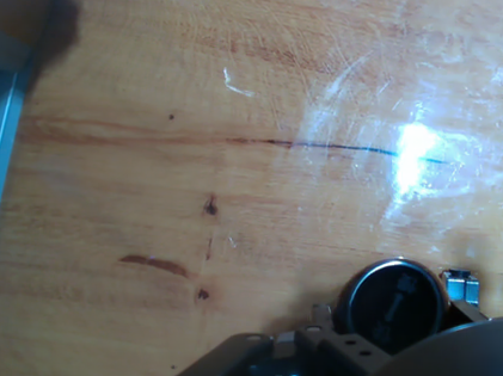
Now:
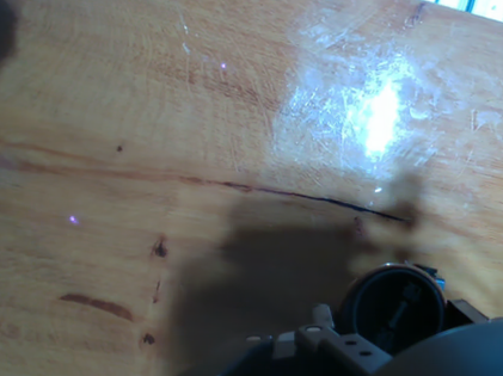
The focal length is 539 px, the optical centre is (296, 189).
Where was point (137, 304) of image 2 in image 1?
[192, 262]
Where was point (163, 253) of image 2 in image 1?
[213, 211]
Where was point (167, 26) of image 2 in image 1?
[210, 3]
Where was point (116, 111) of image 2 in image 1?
[167, 83]
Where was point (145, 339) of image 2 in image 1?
[199, 295]
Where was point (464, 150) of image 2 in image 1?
[498, 89]
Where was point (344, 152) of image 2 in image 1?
[380, 101]
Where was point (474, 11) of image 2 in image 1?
out of view
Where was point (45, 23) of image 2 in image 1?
[104, 12]
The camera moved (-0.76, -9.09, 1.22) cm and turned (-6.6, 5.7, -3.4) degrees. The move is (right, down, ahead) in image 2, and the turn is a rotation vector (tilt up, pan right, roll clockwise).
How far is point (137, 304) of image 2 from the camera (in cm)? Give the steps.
Same point in image 1: (192, 262)
Lens distortion: small
Corrected for the turn = (192, 262) rotated by (6.6, -5.7, 3.4) degrees = (134, 192)
Parallax in y = 192 − 304 = -112 px
Pixels from centre = 192 − 189 = 3 px
Depth = (focal length × move down − pixels from centre × move ahead) / parallax = (539 × (-9.09) − 3 × 1.22) / (-112) = (-4899.51 − 3.66) / (-112) = -4903.17 / (-112) = 43.8 cm
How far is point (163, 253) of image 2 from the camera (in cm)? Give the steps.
Same point in image 1: (213, 211)
Lens distortion: small
Corrected for the turn = (213, 211) rotated by (6.6, -5.7, 3.4) degrees = (157, 142)
Parallax in y = 142 − 253 = -111 px
Pixels from centre = 142 − 189 = -47 px
Depth = (focal length × move down − pixels from centre × move ahead) / parallax = (539 × (-9.09) − (-47) × 1.22) / (-111) = (-4899.51 − (-57.34)) / (-111) = -4842.17 / (-111) = 43.6 cm
